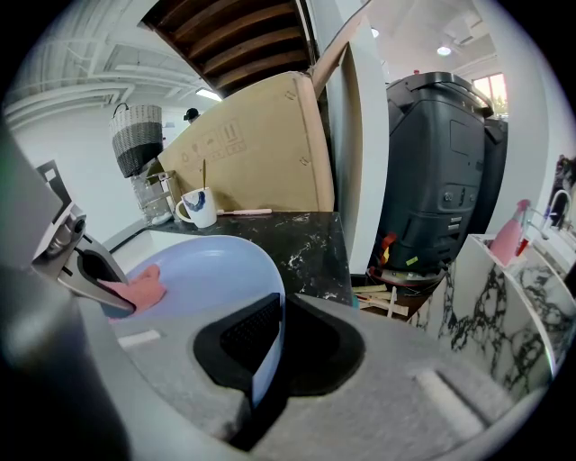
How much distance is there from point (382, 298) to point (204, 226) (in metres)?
0.825

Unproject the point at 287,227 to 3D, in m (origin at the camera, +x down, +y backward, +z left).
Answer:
(-0.003, -0.279, -0.004)

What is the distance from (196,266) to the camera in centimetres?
18.3

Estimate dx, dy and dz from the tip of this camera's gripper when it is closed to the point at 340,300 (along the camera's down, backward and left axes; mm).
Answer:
(23, -22, -65)

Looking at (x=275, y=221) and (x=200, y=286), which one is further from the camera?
(x=275, y=221)

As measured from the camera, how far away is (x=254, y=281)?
15.1 centimetres

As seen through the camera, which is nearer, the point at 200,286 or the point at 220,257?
the point at 200,286

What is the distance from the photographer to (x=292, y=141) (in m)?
0.235

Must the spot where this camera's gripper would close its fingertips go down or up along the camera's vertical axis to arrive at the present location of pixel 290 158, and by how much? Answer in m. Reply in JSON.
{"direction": "up", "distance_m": 0.195}

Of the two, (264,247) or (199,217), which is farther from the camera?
(199,217)

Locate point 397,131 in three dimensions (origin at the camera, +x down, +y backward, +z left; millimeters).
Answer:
(-418, -416, -483)

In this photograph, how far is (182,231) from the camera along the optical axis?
0.338 meters

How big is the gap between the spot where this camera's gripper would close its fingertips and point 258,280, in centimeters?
4.9

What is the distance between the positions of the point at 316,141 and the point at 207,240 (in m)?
0.263

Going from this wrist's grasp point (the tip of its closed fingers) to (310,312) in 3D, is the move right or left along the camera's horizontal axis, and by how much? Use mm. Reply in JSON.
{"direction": "right", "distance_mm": 23}

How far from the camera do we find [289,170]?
0.902 feet

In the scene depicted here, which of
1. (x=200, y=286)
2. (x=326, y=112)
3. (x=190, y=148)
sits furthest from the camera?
(x=326, y=112)

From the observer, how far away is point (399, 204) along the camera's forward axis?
0.515m

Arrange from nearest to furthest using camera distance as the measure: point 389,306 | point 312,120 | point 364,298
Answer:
1. point 312,120
2. point 389,306
3. point 364,298

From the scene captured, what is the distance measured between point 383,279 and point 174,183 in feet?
3.198

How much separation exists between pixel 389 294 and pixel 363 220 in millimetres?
427

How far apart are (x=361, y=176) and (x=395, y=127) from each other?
32.8 cm

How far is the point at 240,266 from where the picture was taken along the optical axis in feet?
0.556

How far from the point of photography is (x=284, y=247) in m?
0.222

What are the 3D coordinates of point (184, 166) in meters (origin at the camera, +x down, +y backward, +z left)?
(-0.186, -0.332, 0.302)

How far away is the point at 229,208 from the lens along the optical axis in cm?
38.7

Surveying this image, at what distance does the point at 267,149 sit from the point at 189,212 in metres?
0.245
